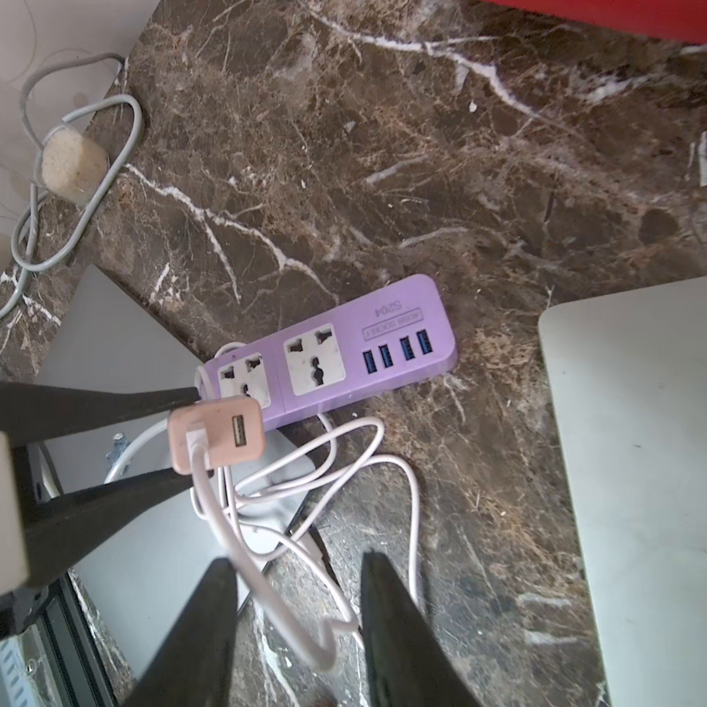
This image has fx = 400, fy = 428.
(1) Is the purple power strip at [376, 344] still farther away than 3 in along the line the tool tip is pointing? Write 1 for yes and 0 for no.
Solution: 1
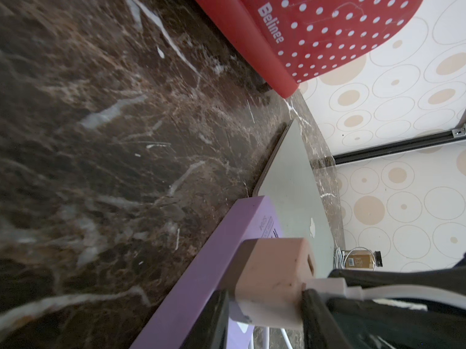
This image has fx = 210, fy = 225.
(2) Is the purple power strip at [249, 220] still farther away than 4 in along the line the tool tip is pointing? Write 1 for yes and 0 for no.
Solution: 0
